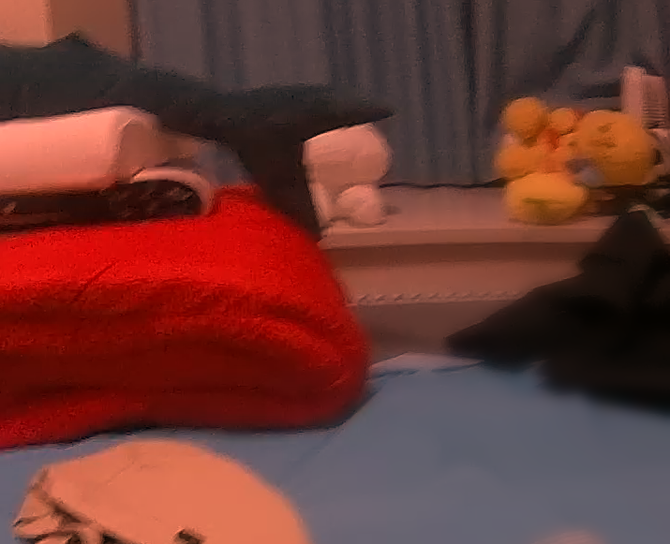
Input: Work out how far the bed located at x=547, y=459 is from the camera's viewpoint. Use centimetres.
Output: 74.8 centimeters
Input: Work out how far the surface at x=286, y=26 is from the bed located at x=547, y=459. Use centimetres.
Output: 157.4 centimeters
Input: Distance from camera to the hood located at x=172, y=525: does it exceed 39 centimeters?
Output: yes
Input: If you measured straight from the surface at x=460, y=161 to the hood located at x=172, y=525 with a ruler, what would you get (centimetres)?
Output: 166.2 centimeters
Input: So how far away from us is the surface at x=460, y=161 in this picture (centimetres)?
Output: 203.4 centimeters
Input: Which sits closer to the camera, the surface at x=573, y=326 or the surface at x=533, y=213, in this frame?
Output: the surface at x=573, y=326
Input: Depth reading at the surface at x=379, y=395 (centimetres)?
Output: 92.5 centimeters
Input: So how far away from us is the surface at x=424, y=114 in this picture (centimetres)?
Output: 201.7 centimeters
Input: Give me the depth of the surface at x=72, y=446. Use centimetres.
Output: 83.5 centimeters
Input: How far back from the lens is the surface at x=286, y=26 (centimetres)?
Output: 196.6 centimeters
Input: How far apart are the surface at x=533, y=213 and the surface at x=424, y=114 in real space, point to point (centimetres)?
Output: 74.8 centimeters
